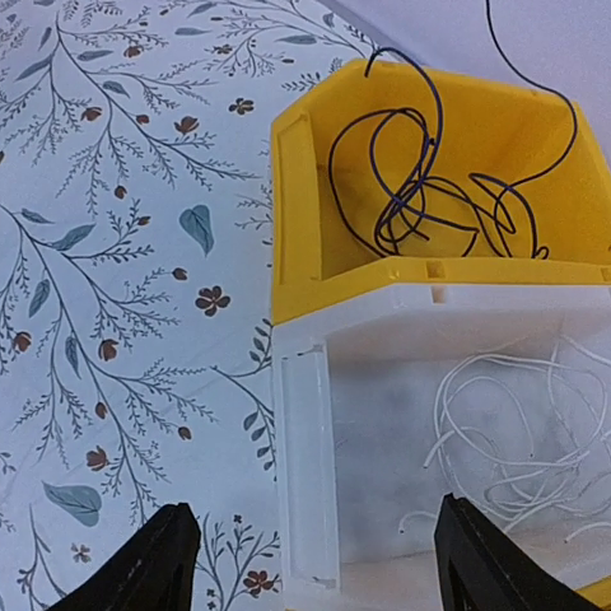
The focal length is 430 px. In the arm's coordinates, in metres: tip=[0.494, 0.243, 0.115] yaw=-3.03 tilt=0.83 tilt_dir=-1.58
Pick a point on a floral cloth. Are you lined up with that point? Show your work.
Floral cloth: pixel (84, 178)
Where the gripper would land if it went straight down: (292, 504)
Gap right in the picture ~ -0.127 m
Gap up in the picture ~ 0.179 m
Picture right, in the arm's axes = (cos(yaw), sin(yaw)) = (cos(-3.03), sin(-3.03)) = (-0.994, -0.111)
Picture up, in the arm's axes = (-sin(yaw), cos(yaw)) = (0.111, -0.994)
Move = gap right * picture right + gap up * picture up = -0.127 * (-0.994, -0.111) + 0.179 * (0.111, -0.994) = (0.146, -0.164) m
New position = tip + move = (0.494, 0.243) + (0.146, -0.164) = (0.640, 0.079) m
Length of the move = sqrt(0.146**2 + (-0.164)**2) = 0.220 m
Lined up (within 0.02 m)? 0.220 >= 0.02, so no
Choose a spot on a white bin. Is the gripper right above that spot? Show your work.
White bin: pixel (378, 400)
Where the gripper would land if it went straight down: (292, 504)
Gap right in the picture ~ 0.047 m
Gap up in the picture ~ 0.047 m
Picture right, in the arm's axes = (cos(yaw), sin(yaw)) = (cos(-3.03), sin(-3.03)) = (-0.994, -0.111)
Picture up, in the arm's axes = (-sin(yaw), cos(yaw)) = (0.111, -0.994)
Move = gap right * picture right + gap up * picture up = 0.047 * (-0.994, -0.111) + 0.047 * (0.111, -0.994) = (-0.042, -0.052) m
New position = tip + move = (0.494, 0.243) + (-0.042, -0.052) = (0.452, 0.191) m
Length of the move = sqrt((-0.042)**2 + (-0.052)**2) = 0.067 m
Lined up (within 0.02 m)? 0.067 >= 0.02, so no
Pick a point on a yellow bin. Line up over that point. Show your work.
Yellow bin: pixel (505, 133)
Where the gripper would land if it went straight down: (292, 504)
Gap right in the picture ~ 0.126 m
Gap up in the picture ~ 0.187 m
Picture right, in the arm's axes = (cos(yaw), sin(yaw)) = (cos(-3.03), sin(-3.03)) = (-0.994, -0.111)
Picture up, in the arm's axes = (-sin(yaw), cos(yaw)) = (0.111, -0.994)
Move = gap right * picture right + gap up * picture up = 0.126 * (-0.994, -0.111) + 0.187 * (0.111, -0.994) = (-0.104, -0.200) m
New position = tip + move = (0.494, 0.243) + (-0.104, -0.200) = (0.390, 0.043) m
Length of the move = sqrt((-0.104)**2 + (-0.200)**2) = 0.225 m
Already lined up (within 0.02 m)? 0.225 >= 0.02, so no
